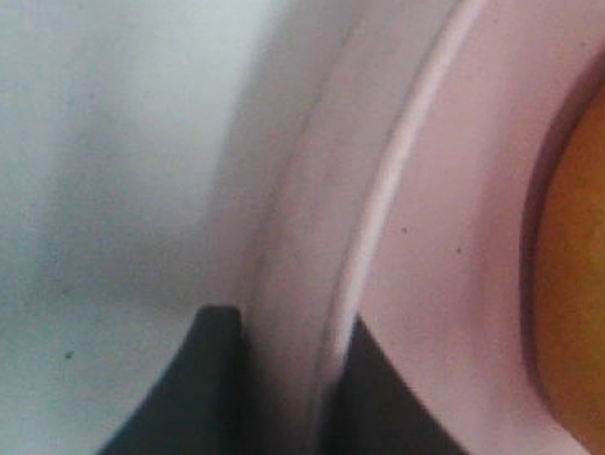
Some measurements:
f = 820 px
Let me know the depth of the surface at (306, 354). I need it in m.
0.098
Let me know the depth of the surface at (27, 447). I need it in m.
0.126
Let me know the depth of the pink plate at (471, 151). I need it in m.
0.154
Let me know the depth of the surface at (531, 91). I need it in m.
0.160
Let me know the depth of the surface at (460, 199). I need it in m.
0.155
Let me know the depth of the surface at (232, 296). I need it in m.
0.144
